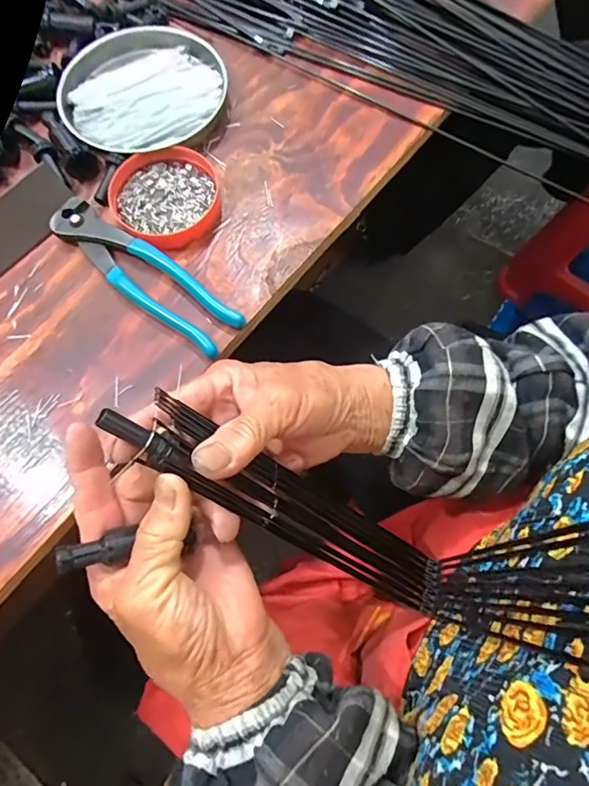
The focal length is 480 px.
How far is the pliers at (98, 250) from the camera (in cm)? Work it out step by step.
Edges: (67, 200), (239, 329)
True size across the line of sight ≈ 15.4 cm
Apparent size = sqrt((239 - 67)^2 + (329 - 200)^2) = 215 px
Depth = focal length * true size / apparent size = 480 * 15.4 / 215 = 34.4 cm
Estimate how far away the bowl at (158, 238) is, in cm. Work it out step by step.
Edges: (107, 200), (221, 200)
True size across the line of sight ≈ 8.6 cm
Apparent size = 221 - 107 = 114 px
Depth = focal length * true size / apparent size = 480 * 8.6 / 114 = 36.2 cm
